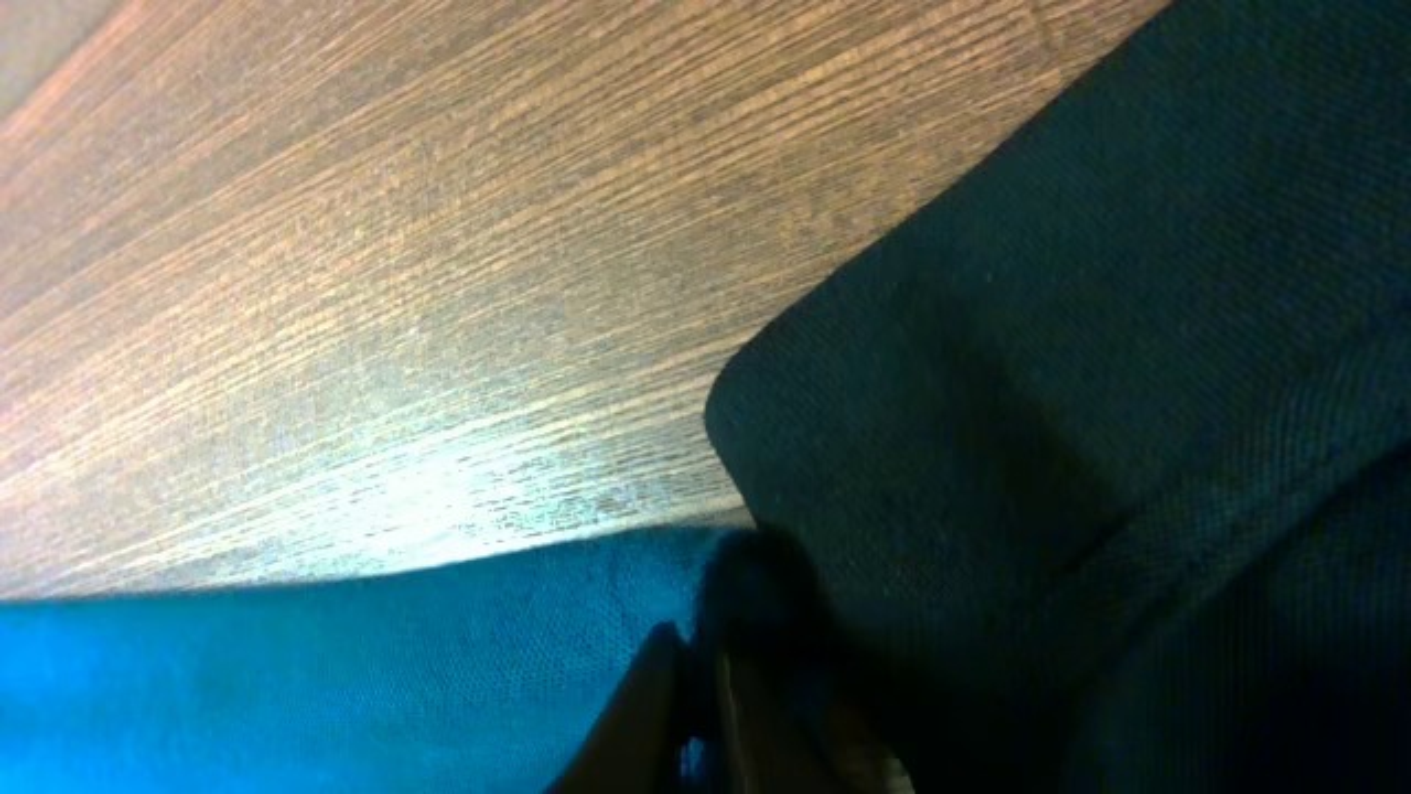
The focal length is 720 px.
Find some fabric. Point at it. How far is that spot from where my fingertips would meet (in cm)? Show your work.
Where the fingertips would meet: pixel (697, 657), depth: about 9.5 cm
Fabric: pixel (1065, 404), depth: about 9.8 cm
Ahead = object depth - fingertip depth = 9.8 - 9.5 = 0.3 cm
Right of the fingertips: about 5.1 cm
Down from the fingertips: about -3.3 cm
Straight-line distance = sqrt(ahead^2 + right^2 + down^2) = sqrt(0.3^2 + 5.1^2 + (-3.3)^2) = 6.1 cm
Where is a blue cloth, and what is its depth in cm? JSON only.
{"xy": [413, 682], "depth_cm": 15.4}
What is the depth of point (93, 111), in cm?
26.4
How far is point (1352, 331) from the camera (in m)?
0.083
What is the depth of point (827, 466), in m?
0.109
